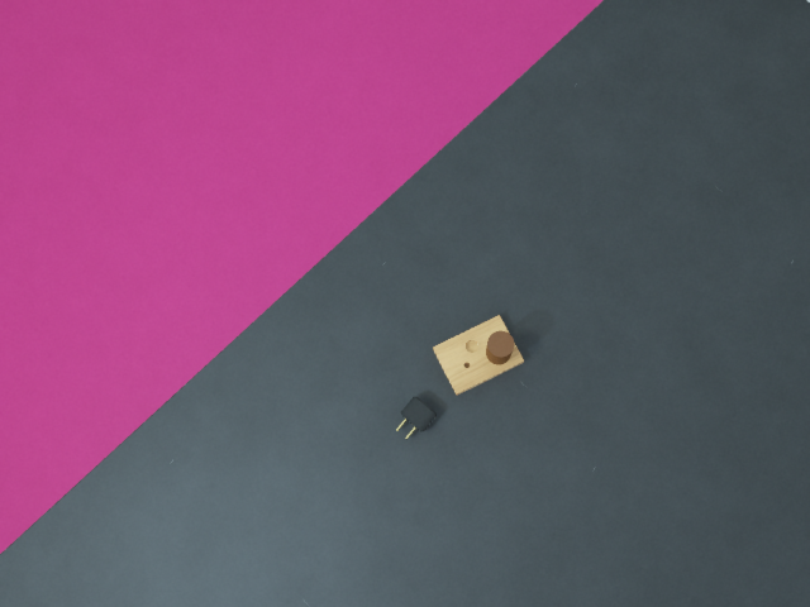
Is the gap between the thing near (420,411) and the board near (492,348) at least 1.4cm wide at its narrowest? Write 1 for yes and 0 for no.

1

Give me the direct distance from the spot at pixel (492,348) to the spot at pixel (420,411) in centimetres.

9.9

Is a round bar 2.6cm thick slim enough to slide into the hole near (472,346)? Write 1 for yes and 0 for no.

0

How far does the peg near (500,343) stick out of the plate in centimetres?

4.2

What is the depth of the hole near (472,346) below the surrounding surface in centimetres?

0.5

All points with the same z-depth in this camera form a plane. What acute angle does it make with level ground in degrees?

16

